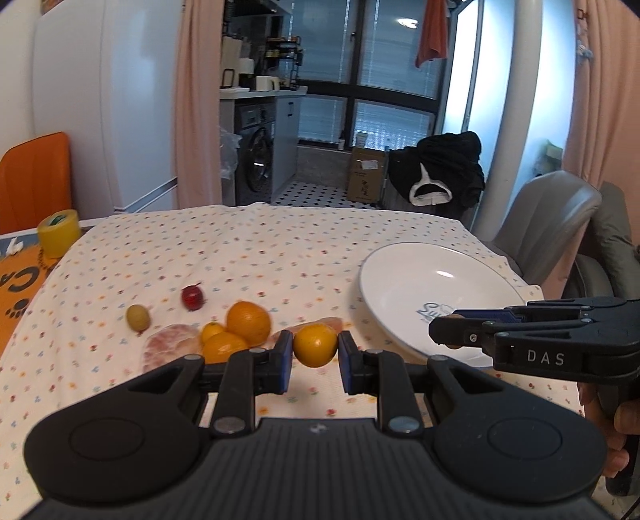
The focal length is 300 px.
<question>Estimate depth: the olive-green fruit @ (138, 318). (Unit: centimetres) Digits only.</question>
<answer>25.0</answer>
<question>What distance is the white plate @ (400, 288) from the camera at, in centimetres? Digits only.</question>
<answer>34.2</answer>
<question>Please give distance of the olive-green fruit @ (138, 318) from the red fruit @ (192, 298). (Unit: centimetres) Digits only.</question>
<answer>6.2</answer>
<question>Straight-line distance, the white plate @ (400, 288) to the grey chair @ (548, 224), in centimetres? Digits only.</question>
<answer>94.8</answer>
